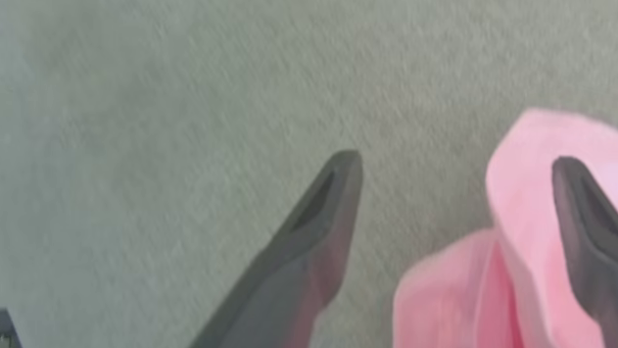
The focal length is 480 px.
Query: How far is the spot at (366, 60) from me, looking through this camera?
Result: 7.7 inches
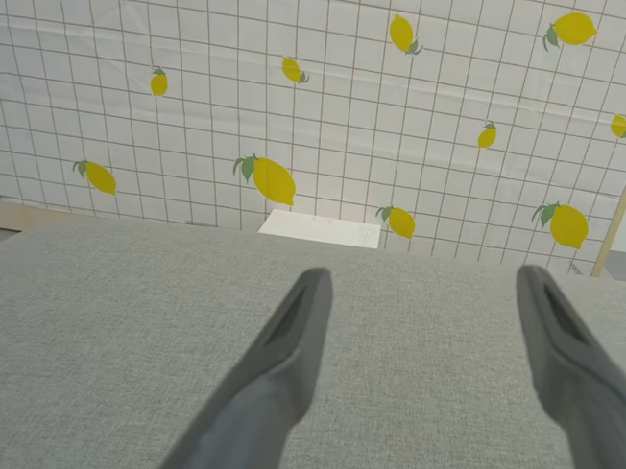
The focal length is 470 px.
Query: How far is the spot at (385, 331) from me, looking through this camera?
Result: 12.0 inches
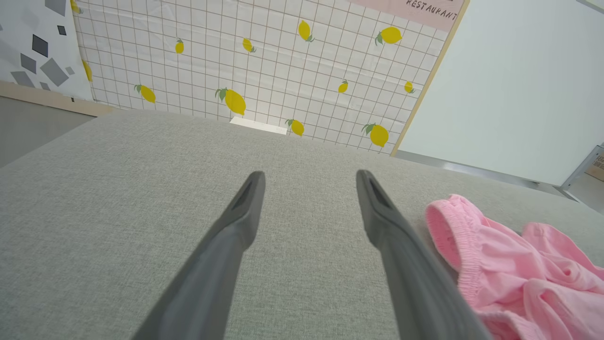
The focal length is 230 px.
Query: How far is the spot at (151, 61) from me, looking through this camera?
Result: 31.5 inches
